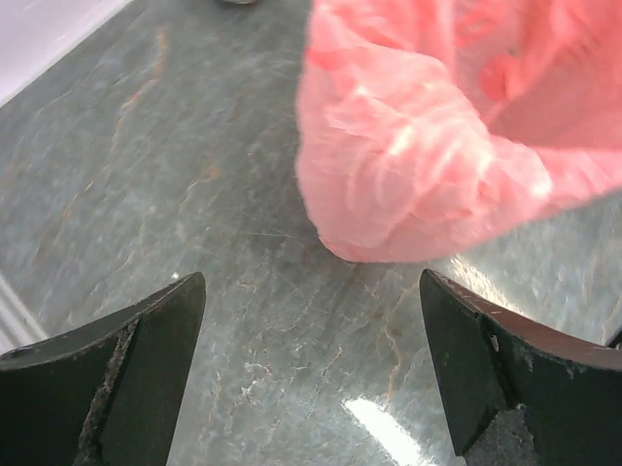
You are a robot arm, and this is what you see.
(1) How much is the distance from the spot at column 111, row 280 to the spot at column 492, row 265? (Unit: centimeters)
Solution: Best guess: 42.7 centimeters.
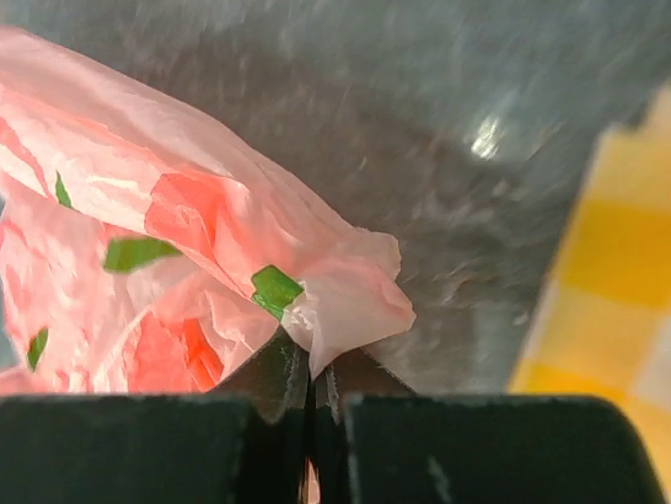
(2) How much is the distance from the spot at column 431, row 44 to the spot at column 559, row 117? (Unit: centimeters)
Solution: Best guess: 4.6 centimeters.
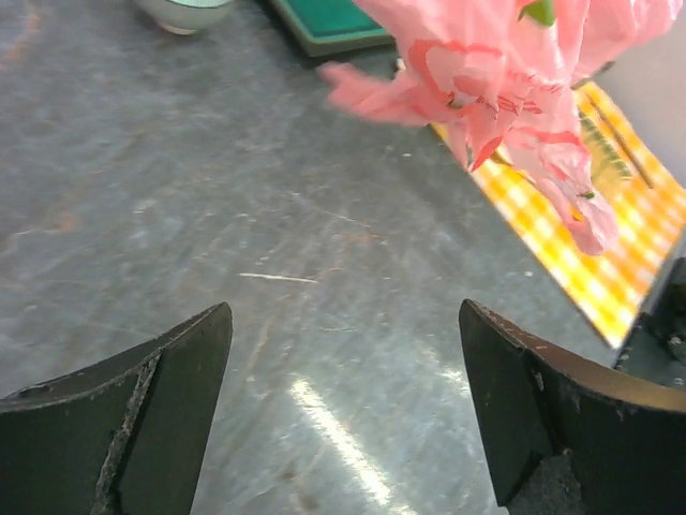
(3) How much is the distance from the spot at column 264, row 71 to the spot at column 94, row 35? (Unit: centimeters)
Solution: Best guess: 16.1 centimeters.
